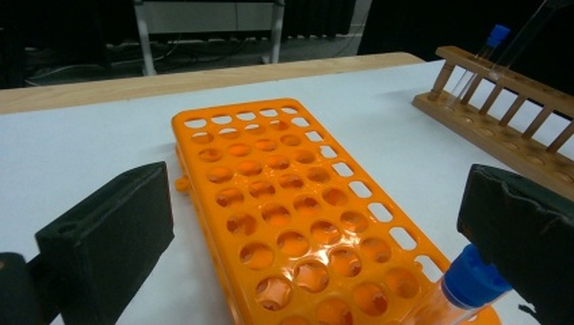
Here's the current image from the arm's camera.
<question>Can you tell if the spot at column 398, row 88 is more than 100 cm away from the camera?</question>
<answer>No</answer>
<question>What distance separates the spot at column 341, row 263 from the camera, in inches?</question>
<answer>About 6.6 in</answer>
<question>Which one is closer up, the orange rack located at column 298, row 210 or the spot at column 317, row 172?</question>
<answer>The orange rack located at column 298, row 210</answer>
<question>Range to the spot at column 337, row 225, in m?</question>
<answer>About 0.184 m</answer>
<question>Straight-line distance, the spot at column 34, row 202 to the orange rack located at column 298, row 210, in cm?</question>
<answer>About 20.3 cm</answer>
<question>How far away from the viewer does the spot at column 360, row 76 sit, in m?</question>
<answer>About 0.487 m</answer>
